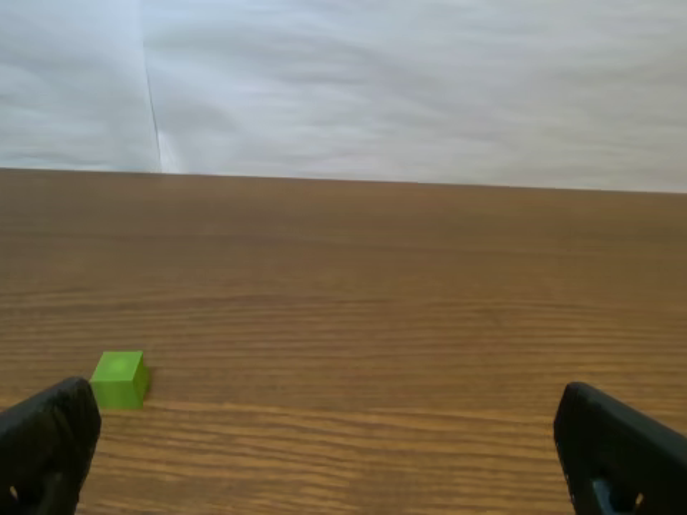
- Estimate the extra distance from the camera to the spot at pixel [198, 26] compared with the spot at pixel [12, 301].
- Roughly 6.0 in.
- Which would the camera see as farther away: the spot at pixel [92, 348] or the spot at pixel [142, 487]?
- The spot at pixel [92, 348].
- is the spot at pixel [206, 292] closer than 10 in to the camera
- No.
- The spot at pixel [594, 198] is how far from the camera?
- Roughly 24.6 in.
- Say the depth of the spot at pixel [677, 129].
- Roughly 24.0 in.
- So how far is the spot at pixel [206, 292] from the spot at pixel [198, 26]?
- Roughly 13.0 in.
